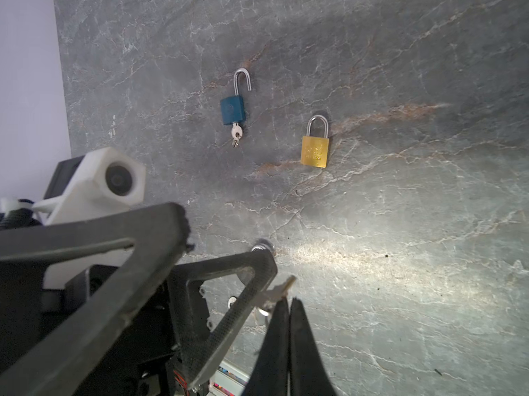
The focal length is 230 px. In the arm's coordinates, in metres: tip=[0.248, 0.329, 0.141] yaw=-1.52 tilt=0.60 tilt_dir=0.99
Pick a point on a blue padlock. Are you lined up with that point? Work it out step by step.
Blue padlock: pixel (232, 105)
Spot straight below the gripper: (355, 223)
Gap right in the picture ≈ -0.127 m
Gap up in the picture ≈ 0.105 m
Picture right, in the arm's axes = (cos(yaw), sin(yaw)) = (cos(-1.52), sin(-1.52)) = (0.051, -0.999)
Picture up, in the arm's axes = (-sin(yaw), cos(yaw)) = (0.999, 0.051)
Move = gap right × picture right + gap up × picture up = -0.127 × (0.051, -0.999) + 0.105 × (0.999, 0.051) = (0.098, 0.132) m
Goal = tip + move = (0.248, 0.329) + (0.098, 0.132) = (0.346, 0.461) m
Length of the move = √(0.098² + 0.132²) = 0.164 m
Lined up (within 0.02 m)? 0.164 ≥ 0.02, so no
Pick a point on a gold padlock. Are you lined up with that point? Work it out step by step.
Gold padlock: pixel (315, 145)
Spot straight below the gripper: (355, 223)
Gap right in the picture ≈ -0.034 m
Gap up in the picture ≈ 0.065 m
Picture right, in the arm's axes = (cos(yaw), sin(yaw)) = (cos(-1.52), sin(-1.52)) = (0.051, -0.999)
Picture up, in the arm's axes = (-sin(yaw), cos(yaw)) = (0.999, 0.051)
Move = gap right × picture right + gap up × picture up = -0.034 × (0.051, -0.999) + 0.065 × (0.999, 0.051) = (0.063, 0.037) m
Goal = tip + move = (0.248, 0.329) + (0.063, 0.037) = (0.311, 0.366) m
Length of the move = √(0.063² + 0.037²) = 0.073 m
Lined up (within 0.02 m)? 0.073 ≥ 0.02, so no
